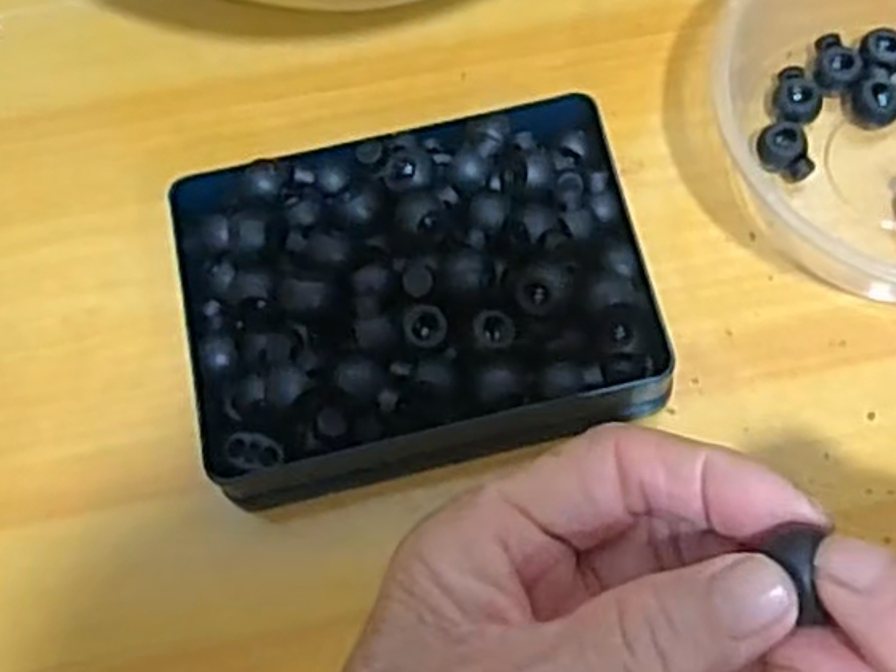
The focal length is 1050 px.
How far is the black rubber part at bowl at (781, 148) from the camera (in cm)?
37.4
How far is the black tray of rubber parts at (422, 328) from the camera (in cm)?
34.0
